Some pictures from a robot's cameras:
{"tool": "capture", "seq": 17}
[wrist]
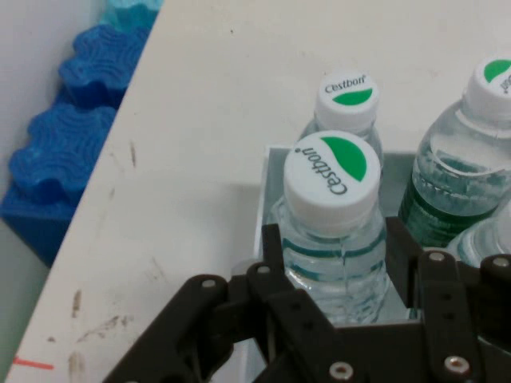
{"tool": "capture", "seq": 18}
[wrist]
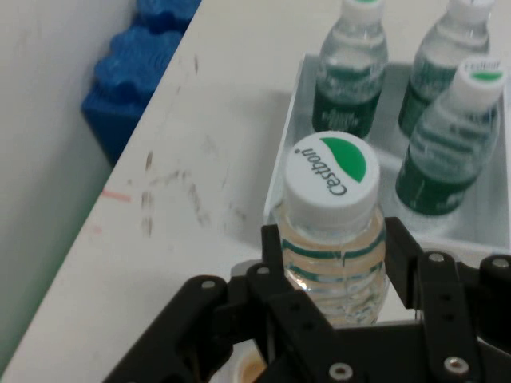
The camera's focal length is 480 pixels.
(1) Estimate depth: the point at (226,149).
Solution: about 20.6 in
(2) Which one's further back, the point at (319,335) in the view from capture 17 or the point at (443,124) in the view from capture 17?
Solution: the point at (443,124) in the view from capture 17
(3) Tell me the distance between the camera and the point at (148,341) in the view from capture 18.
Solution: about 4.5 in
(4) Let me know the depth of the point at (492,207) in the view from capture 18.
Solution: about 16.3 in
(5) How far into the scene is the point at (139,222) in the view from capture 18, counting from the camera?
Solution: about 18.9 in
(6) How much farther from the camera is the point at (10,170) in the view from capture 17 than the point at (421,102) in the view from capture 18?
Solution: 5.0 in
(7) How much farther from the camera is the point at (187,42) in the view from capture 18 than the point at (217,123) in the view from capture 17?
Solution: 5.1 in
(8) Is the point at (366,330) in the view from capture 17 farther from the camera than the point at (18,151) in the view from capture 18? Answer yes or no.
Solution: no
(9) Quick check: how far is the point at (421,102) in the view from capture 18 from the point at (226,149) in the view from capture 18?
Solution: about 8.1 in
